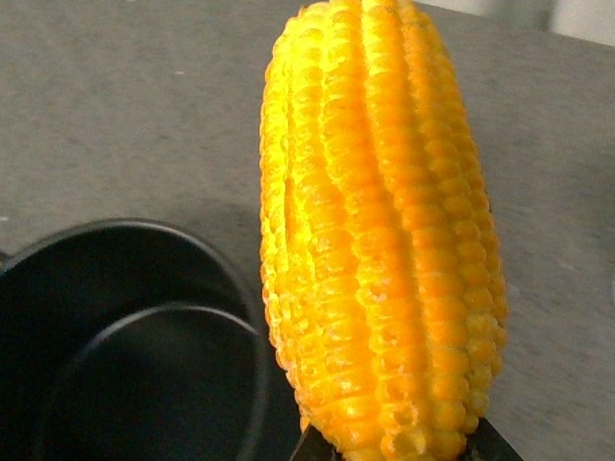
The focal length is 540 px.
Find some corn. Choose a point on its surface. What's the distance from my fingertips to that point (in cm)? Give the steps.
Where the fingertips would meet: at (392, 408), depth ≈ 10.0 cm
Corn: at (384, 298), depth ≈ 8.1 cm
Ahead = object depth - fingertip depth = 8.1 - 10.0 = -1.9 cm
Right of the fingertips ≈ -0.3 cm
Down from the fingertips ≈ -2.1 cm
Total distance = √(ahead² + right² + down²) = √((-1.9)² + (-0.3)² + (-2.1)²) = 2.8 cm
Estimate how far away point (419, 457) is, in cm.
7.7
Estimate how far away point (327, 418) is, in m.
0.081
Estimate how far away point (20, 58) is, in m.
0.467
